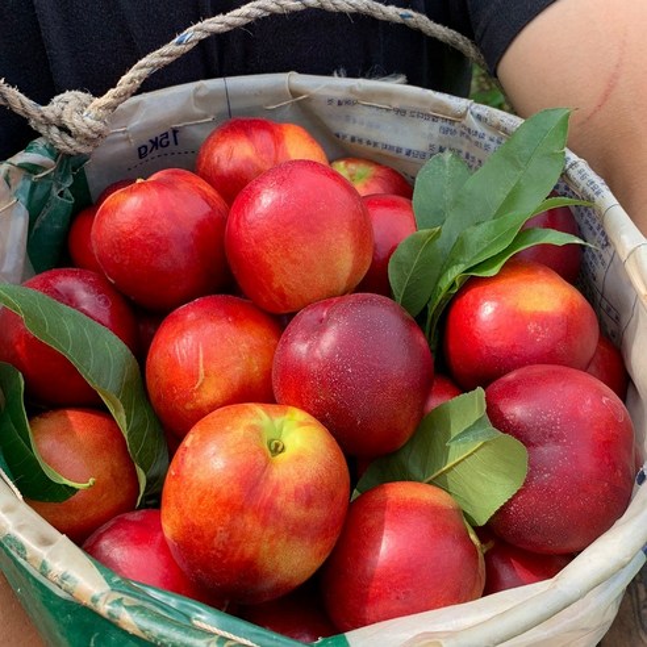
**Question:** How long is the ripe peach at [563, 456] physically? Give it in cm. Return JSON.
**Answer:** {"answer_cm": 7.1}

**Question:** i need the depth for the ripe peach at [563, 456]
Give it in cm. Return JSON.
**Answer:** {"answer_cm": 45.8}

